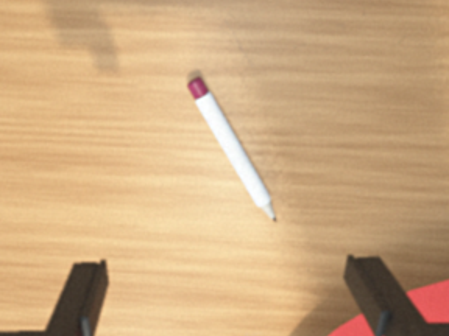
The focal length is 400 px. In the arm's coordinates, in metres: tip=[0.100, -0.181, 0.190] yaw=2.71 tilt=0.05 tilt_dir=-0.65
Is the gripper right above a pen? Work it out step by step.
Pen: pixel (229, 143)
Spot straight below the gripper: (220, 153)
Offset right in the picture: about 0.005 m
Offset up in the picture: about 0.009 m
Picture right, in the arm's axes = (cos(yaw), sin(yaw)) = (cos(2.71), sin(2.71)) = (-0.908, 0.418)
Picture up, in the arm's axes = (-sin(yaw), cos(yaw)) = (-0.418, -0.908)
Move = offset right * picture right + offset up * picture up = 0.005 * (-0.908, 0.418) + 0.009 * (-0.418, -0.908) = (-0.008, -0.006) m
Target = tip + move = (0.100, -0.181) + (-0.008, -0.006) = (0.092, -0.187) m
Length of the move = sqrt((-0.008)^2 + (-0.006)^2) = 0.010 m
Lined up (within 0.02 m)? 0.010 < 0.02, so yes
